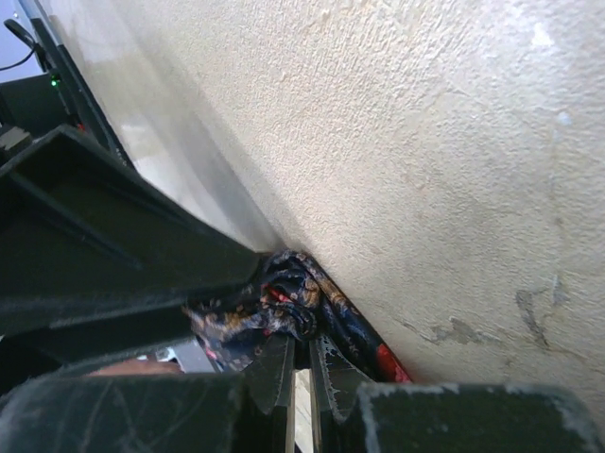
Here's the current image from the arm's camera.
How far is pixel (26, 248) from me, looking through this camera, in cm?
around 12.5cm
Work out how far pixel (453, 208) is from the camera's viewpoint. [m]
around 0.076m
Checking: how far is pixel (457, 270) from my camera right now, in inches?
around 3.2in
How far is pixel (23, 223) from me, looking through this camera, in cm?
around 12.9cm
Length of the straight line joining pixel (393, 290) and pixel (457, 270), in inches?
around 1.0in
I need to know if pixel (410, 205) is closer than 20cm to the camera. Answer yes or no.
yes
